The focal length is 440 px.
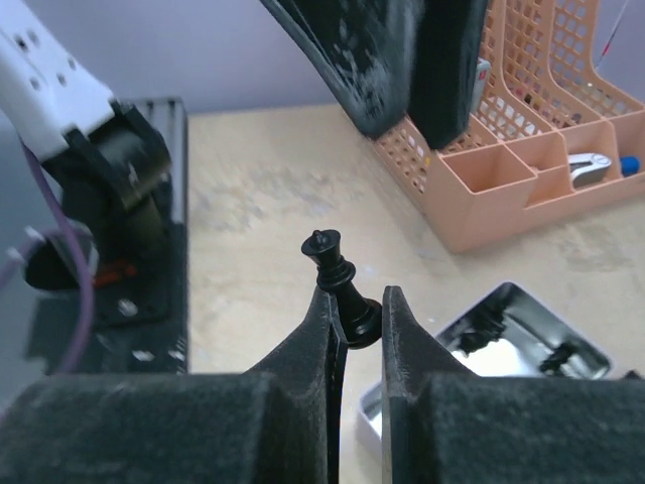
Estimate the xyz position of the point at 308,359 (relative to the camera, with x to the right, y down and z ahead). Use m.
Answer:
(-0.002, 0.022, 0.083)

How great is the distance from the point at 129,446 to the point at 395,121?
0.10 m

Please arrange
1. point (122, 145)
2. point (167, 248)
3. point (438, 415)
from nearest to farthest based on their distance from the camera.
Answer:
1. point (438, 415)
2. point (122, 145)
3. point (167, 248)

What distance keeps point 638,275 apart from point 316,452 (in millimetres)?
530

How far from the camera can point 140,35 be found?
0.60 metres

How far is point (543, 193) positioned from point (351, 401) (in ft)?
1.60

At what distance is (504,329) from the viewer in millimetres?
398

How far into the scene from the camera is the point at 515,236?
493 mm

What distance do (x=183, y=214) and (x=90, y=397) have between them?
50.3 centimetres

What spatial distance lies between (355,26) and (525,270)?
420 mm

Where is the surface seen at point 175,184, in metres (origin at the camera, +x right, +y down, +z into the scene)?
(-0.175, -0.070, 0.548)

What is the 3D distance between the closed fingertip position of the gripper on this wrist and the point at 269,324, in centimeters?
28.4

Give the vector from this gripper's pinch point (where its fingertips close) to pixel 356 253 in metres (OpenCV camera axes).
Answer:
(0.024, -0.005, 0.330)

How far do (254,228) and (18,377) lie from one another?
0.25 meters

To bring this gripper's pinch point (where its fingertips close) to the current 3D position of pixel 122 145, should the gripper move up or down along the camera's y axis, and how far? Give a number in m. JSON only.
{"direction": "up", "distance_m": 0.096}

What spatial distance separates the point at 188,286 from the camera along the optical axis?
1.482ft

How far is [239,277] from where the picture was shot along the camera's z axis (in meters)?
0.46

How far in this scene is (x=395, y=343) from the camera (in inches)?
3.58

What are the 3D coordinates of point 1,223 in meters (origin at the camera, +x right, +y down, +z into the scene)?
(-0.343, -0.020, 0.503)

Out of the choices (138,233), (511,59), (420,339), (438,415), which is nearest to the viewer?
(438,415)

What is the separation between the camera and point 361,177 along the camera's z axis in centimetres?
56.7

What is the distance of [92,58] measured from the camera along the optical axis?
24.33 inches

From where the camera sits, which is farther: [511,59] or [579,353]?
[511,59]

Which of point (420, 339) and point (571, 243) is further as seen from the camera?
point (571, 243)

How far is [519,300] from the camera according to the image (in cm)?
38.6

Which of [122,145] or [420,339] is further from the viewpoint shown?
[122,145]

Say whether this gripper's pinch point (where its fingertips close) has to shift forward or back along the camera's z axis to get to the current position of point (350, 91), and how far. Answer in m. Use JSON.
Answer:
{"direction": "back", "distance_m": 0.039}
